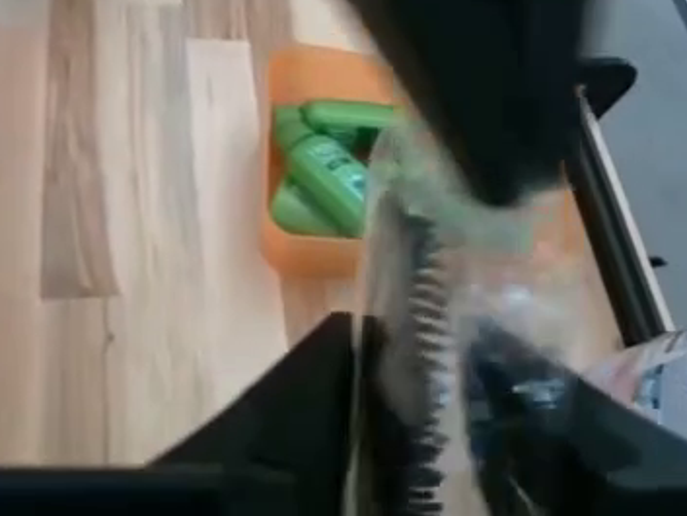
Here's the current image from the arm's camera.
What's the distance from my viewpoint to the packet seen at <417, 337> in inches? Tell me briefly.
Somewhere near 3.2 in.
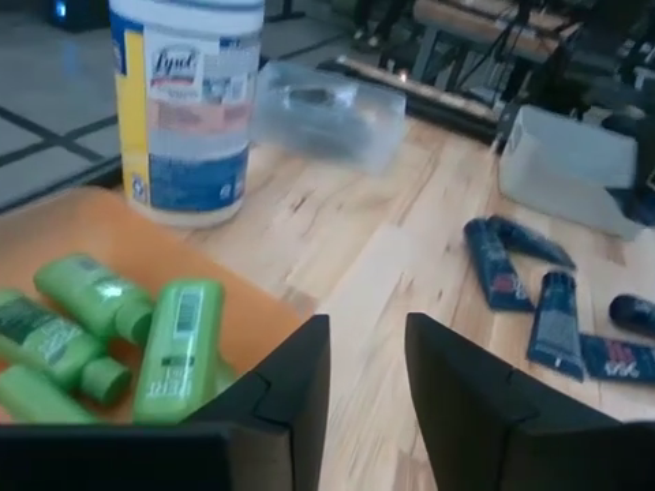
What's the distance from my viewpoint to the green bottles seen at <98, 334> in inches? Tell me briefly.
Somewhere near 10.0 in.
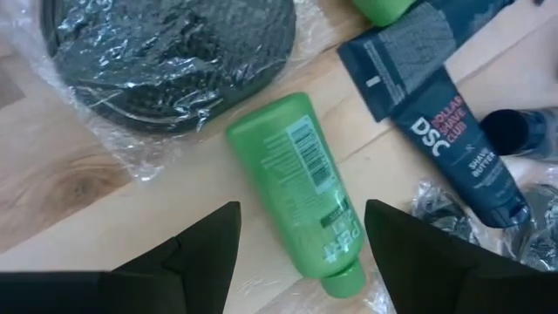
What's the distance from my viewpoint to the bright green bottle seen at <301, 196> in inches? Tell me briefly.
Somewhere near 4.5 in.
